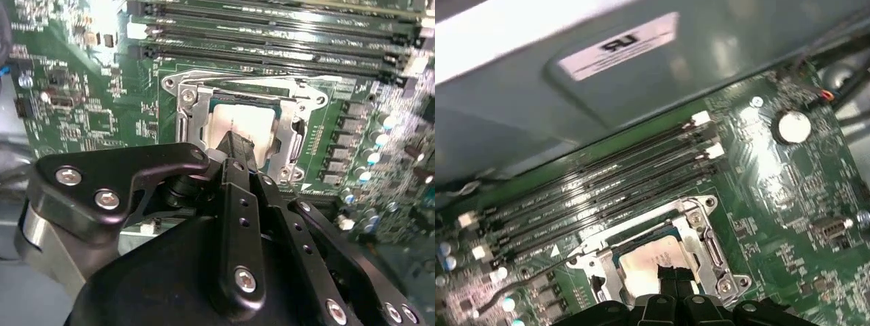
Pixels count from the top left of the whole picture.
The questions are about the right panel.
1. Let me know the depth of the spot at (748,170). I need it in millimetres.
187mm
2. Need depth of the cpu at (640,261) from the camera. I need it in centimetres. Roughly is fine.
18cm
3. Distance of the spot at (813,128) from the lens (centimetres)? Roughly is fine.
19cm
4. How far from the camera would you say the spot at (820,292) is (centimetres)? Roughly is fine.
19cm
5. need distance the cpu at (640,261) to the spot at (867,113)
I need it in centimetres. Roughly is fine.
19cm
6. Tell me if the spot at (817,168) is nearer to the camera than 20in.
yes
